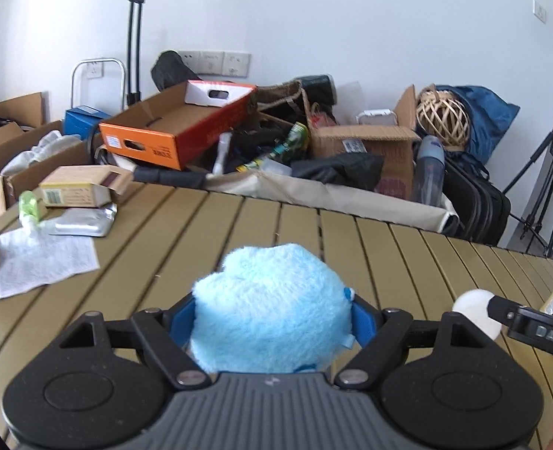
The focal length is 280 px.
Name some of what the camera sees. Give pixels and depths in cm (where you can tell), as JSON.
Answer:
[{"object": "silver pouch", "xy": [86, 222], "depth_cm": 31.4}, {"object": "fluffy light-blue plush ball", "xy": [268, 300], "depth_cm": 11.4}, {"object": "paper sheet", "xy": [34, 262]}, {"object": "small carton", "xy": [82, 188], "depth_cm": 33.5}, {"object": "olive slatted table", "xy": [313, 233], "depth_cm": 38.3}, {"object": "foam", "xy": [472, 303], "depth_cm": 22.0}]

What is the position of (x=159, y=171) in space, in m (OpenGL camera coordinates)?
(-0.221, 0.103, -0.489)

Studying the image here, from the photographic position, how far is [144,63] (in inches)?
31.94

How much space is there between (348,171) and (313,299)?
0.375m

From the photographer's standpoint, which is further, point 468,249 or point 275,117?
point 275,117

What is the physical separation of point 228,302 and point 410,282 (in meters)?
0.280

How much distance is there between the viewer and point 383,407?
48mm

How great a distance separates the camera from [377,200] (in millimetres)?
466

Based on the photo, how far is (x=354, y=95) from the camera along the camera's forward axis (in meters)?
0.731

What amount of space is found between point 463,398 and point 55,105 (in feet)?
4.765

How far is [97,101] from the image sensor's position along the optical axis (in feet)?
2.884

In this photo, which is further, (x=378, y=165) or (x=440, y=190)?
(x=440, y=190)

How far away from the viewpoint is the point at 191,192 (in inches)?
17.14

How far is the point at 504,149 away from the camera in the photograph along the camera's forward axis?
82.1cm

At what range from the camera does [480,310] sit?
0.211 metres

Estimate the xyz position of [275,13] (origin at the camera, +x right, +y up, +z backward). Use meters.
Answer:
(0.000, 0.689, -0.717)

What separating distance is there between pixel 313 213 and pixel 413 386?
15.09 inches

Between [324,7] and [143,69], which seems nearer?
[324,7]
